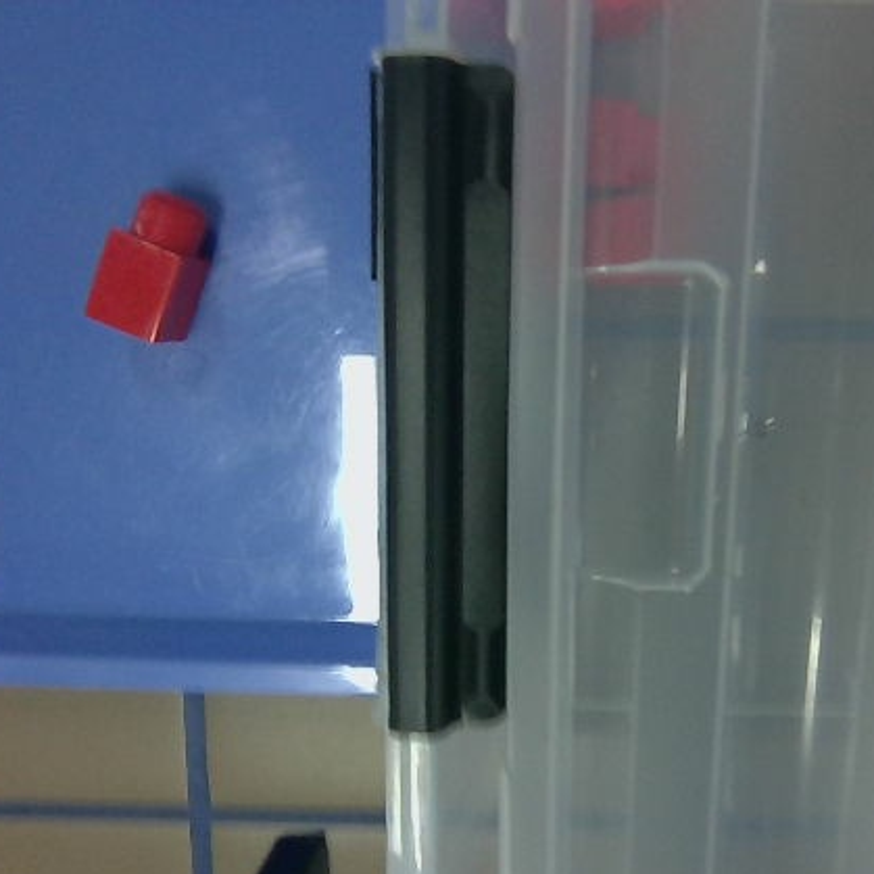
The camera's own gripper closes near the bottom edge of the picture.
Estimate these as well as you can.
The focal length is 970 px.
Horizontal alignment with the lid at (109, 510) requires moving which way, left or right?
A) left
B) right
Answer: A)
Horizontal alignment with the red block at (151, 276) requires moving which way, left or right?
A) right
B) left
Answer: B)
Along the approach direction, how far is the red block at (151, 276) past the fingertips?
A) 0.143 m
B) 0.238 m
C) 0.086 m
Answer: B)
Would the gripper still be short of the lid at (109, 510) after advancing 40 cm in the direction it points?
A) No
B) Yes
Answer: A)
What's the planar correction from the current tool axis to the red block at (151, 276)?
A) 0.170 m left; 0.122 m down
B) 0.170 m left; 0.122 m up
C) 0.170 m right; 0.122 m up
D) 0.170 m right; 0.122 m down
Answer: B)
